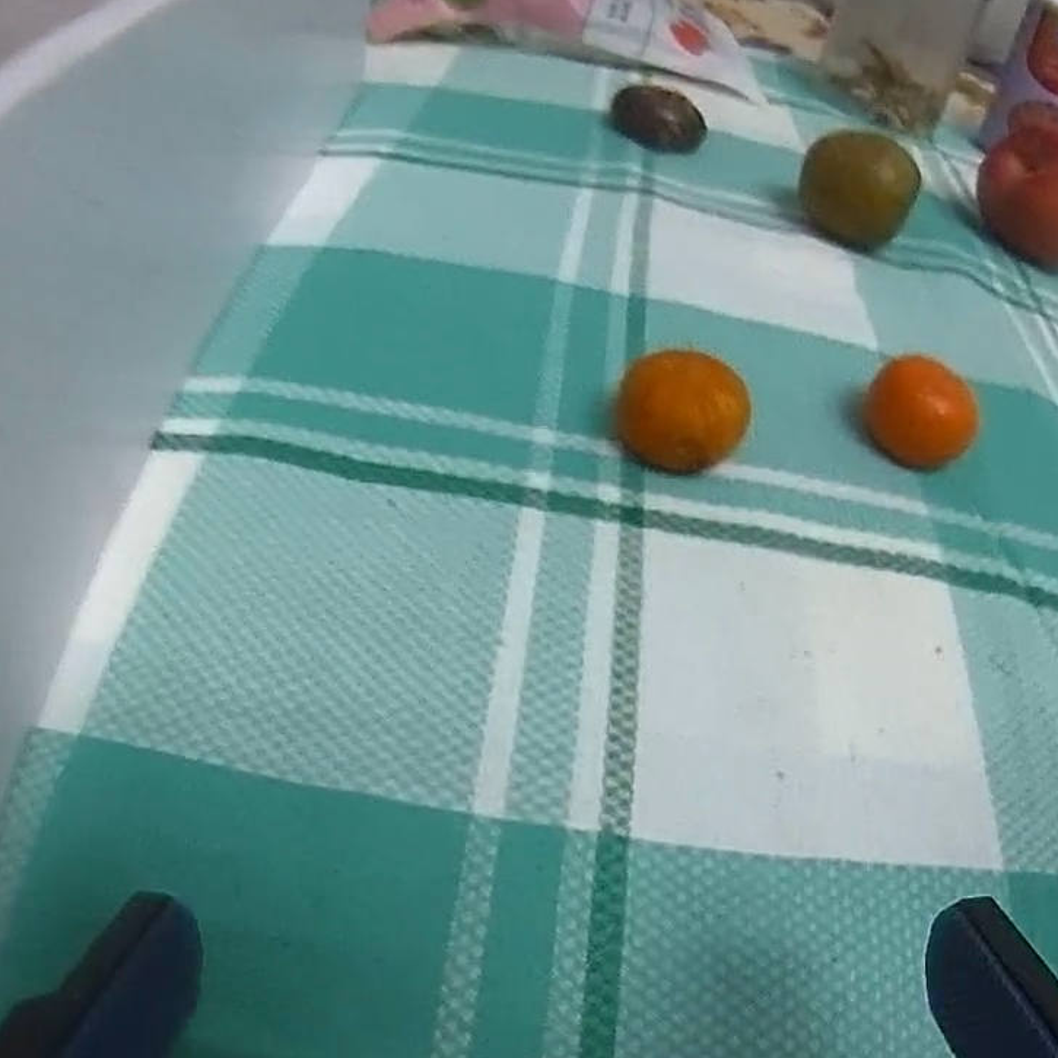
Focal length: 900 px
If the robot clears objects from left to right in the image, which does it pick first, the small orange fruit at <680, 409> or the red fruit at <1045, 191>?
The small orange fruit.
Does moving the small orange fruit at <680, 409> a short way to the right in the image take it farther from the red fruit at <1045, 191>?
No.
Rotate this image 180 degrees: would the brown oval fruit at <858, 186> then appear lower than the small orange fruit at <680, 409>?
Yes.
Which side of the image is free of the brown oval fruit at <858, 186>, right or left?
Left.
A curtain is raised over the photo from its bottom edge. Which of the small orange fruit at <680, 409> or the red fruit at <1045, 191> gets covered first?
The small orange fruit.
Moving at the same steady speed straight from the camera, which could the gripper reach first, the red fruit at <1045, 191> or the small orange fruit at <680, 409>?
The small orange fruit.
